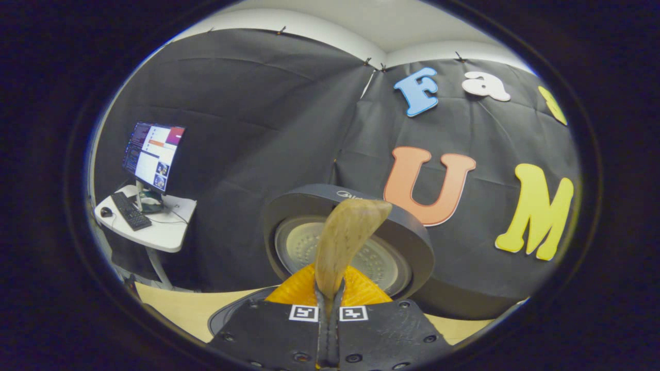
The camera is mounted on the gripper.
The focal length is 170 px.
Looking at the surface at 220,106 and the spoon near 344,239, the camera sits closer to the spoon near 344,239.
From the viewpoint of this photo, the surface at 385,110 is 29.4 in away.
From where the picture was taken, the surface at 217,122 is about 28.1 in away.
The vector from the surface at 258,211 to the spoon near 344,239 has a length of 35.8 in.
The surface at 246,240 and the surface at 322,257 differ in depth, and the closer of them is the surface at 322,257.
distance from the surface at 312,156 to the surface at 322,257 is roughly 33.8 in
